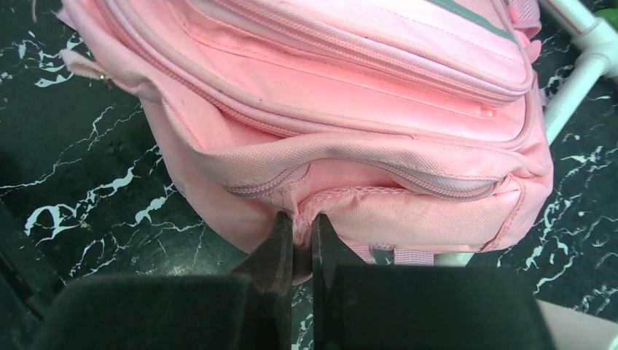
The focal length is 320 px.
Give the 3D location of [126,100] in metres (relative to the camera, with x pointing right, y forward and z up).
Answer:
(-0.160, 0.275, 0.068)

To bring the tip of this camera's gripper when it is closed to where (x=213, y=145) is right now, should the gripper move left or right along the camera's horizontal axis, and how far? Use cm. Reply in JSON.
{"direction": "left", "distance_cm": 3.4}

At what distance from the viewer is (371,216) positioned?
139 mm

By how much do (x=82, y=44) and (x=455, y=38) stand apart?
0.300 m

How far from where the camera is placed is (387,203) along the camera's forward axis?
13.7 centimetres

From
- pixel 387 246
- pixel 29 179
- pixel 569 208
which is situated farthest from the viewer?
pixel 569 208

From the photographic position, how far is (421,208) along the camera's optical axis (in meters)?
0.139

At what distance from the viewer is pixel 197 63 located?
12.1 cm

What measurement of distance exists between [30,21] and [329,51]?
0.293 meters

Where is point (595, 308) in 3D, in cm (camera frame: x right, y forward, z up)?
(31.3, 34.3, -14.3)

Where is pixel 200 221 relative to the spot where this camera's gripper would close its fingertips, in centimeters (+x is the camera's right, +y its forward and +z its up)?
(-9.3, 12.4, -1.8)

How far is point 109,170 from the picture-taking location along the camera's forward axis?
0.264m

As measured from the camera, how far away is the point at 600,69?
360mm

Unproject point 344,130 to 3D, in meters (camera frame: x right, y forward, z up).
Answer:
(0.014, 0.127, 0.019)

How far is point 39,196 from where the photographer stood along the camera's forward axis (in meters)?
0.252

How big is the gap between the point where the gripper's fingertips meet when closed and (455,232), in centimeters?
7.3

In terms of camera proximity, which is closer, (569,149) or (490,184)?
(490,184)

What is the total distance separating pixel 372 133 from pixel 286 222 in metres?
0.050

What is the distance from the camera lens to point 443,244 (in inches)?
6.20

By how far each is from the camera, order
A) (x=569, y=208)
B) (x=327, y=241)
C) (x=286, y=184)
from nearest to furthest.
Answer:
(x=327, y=241)
(x=286, y=184)
(x=569, y=208)

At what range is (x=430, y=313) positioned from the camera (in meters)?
0.031

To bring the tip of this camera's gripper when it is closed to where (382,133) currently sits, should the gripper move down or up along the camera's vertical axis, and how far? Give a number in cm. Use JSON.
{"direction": "up", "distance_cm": 3.8}

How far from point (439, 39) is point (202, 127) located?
0.117 m

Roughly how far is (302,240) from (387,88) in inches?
3.04

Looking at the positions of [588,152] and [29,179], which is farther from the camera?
[588,152]

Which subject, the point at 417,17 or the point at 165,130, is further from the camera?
the point at 417,17

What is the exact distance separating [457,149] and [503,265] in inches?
10.43
